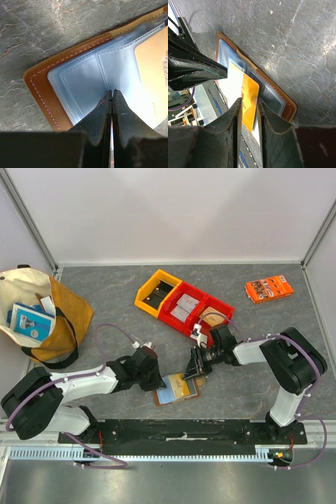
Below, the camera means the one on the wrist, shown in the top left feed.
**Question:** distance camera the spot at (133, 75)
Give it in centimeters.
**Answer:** 14.7 cm

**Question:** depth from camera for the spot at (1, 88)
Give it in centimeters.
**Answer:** 12.4 cm

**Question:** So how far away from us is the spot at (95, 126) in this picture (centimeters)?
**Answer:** 8.6 cm

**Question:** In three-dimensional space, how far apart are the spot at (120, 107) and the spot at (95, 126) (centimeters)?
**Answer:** 2.7 cm

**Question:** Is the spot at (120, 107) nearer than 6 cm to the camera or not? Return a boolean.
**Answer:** false

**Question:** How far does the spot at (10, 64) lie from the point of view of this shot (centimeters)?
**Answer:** 11.8 cm

